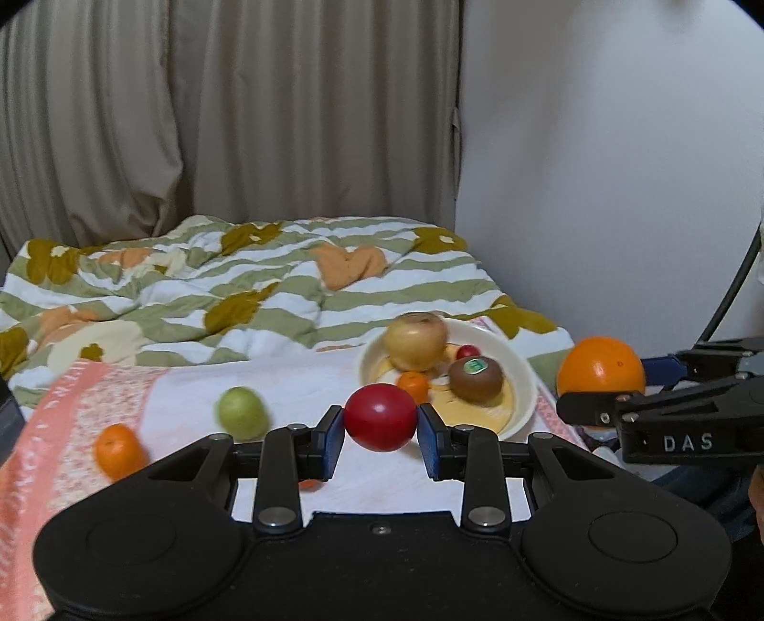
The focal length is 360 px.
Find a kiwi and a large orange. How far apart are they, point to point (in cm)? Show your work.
Kiwi: pixel (477, 378), depth ≈ 36.3 cm
Large orange: pixel (601, 371), depth ≈ 16.8 cm
Gap in the image plane ≈ 3.3 cm
Depth gap = 36.3 − 16.8 = 19.5 cm
Total distance = √(gap in the image plane² + depth gap²) = √(3.3² + 19.5²) = 19.8 cm
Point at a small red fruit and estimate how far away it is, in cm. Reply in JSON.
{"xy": [380, 417], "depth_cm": 14.0}
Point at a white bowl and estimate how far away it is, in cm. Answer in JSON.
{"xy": [521, 382], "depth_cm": 38.9}
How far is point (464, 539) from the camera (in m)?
0.056
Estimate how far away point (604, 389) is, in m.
0.162
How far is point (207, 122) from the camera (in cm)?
104.9
